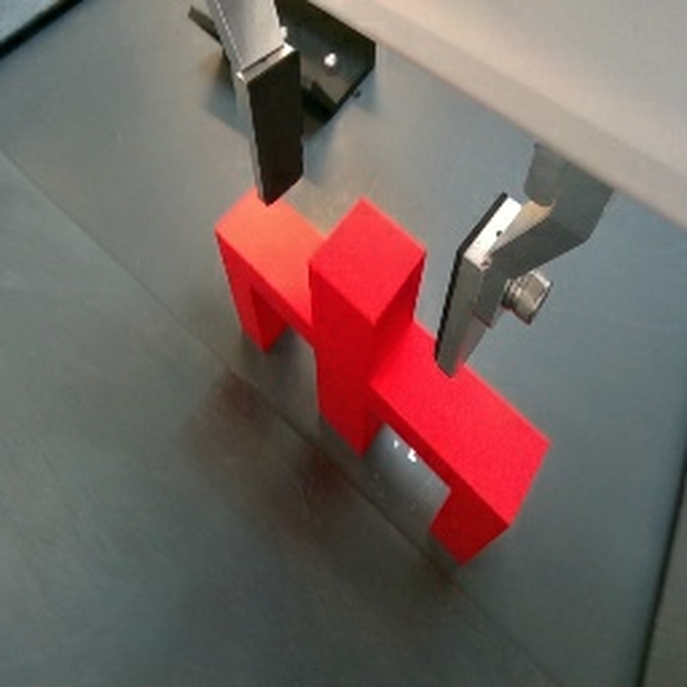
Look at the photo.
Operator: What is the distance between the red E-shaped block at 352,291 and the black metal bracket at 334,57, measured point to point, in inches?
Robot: 9.9 inches
